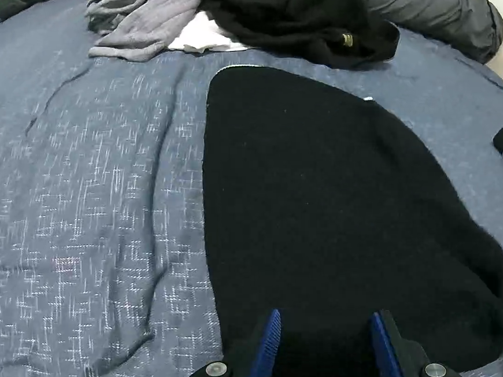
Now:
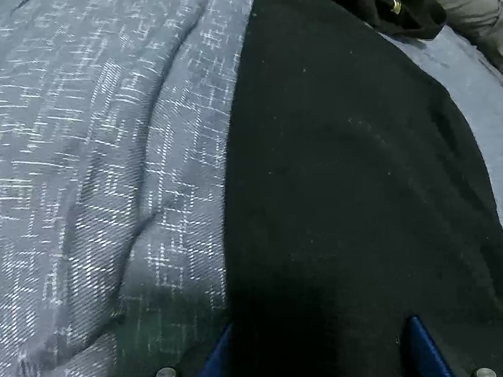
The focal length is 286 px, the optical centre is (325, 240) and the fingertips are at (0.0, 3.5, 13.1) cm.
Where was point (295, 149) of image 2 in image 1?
[251, 208]
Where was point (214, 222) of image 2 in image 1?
[204, 267]
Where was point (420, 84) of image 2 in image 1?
[356, 116]
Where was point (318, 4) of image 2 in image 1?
[260, 73]
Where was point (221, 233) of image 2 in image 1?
[212, 274]
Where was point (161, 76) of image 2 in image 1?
[152, 173]
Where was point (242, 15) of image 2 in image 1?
[204, 102]
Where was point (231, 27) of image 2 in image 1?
[198, 115]
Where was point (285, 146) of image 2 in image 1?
[244, 207]
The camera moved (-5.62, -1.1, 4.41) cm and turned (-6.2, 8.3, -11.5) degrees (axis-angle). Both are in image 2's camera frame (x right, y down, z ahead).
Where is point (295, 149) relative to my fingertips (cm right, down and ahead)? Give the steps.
Same point in image 1: (251, 208)
Lens distortion: small
With the camera's turn undone = (251, 208) rotated by (6.2, -8.3, 11.5) degrees = (215, 154)
Shift in x = 215 − 295 = -80 px
Pixels from centre = 215 − 325 = -110 px
Depth = (focal length × move right − pixels from centre × move ahead) / shift = (286 × (-5.62) − (-110) × 4.41) / (-80) = (-1607.32 − (-485.1)) / (-80) = -1122.22 / (-80) = 14.0 cm
Right of the camera = (x − centre x) × depth / focal length = (295 − 325) × 14.0 / 286 = -1.5 cm
Down from the camera = (y − centre y) × depth / focal length = (149 − 240) × 14.0 / 286 = -4.5 cm
From the fingertips = (right, down, depth) − fingertips = (-1.5, -4.5, 14.0) − (0.0, 3.5, 13.1) = (-1.5, -8.0, 0.9) cm
If I closed now, would that point be between the fingertips? no
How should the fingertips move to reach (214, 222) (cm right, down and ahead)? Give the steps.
Same point in image 1: (204, 267)
Lens distortion: too large to triangulate
Depth by eye ≈ 12.1 cm
Right of the camera ≈ -5.0 cm
Down from the camera ≈ -0.8 cm
From the fingertips = (right, down, depth) − fingertips = (-5.0, -0.8, 12.1) − (0.0, 3.5, 13.1) = (-5.0, -4.3, -1.0) cm
If I closed now, would that point be between the fingertips? no
